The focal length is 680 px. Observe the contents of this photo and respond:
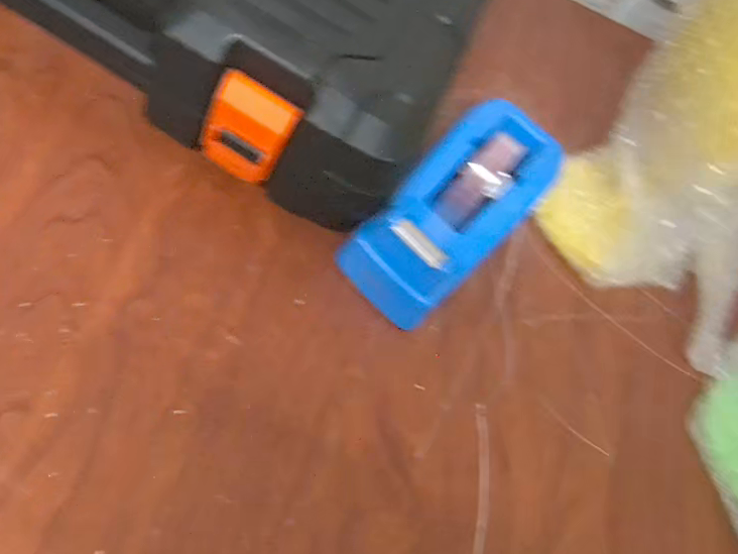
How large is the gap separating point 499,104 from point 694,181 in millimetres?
90

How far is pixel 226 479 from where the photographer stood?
0.928 ft

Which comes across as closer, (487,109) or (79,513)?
(79,513)

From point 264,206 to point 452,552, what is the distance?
0.171m

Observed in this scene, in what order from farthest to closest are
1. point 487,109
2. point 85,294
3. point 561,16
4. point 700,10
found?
point 561,16 → point 487,109 → point 700,10 → point 85,294

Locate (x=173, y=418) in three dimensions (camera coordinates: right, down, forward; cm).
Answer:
(-8.5, 5.7, 28.3)

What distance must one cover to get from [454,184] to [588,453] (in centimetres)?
13.4

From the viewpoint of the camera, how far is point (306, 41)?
302 mm

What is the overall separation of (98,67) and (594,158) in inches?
10.85

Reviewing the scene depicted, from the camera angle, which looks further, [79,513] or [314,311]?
[314,311]

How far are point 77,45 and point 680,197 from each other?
0.291 m

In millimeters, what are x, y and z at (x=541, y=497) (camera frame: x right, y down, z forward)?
(72, 93, 343)

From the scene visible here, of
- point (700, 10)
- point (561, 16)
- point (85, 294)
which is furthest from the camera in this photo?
point (561, 16)

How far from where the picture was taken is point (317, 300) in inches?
13.28

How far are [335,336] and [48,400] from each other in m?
0.136

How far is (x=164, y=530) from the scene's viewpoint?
0.864 feet

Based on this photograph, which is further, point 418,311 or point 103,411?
point 418,311

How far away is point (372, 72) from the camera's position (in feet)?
1.012

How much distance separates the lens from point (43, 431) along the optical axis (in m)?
0.257

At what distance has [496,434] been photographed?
347mm

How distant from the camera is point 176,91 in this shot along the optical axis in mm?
306

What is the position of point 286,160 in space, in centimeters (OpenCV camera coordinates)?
(-4.1, -5.1, 32.0)

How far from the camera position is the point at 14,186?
0.293 meters
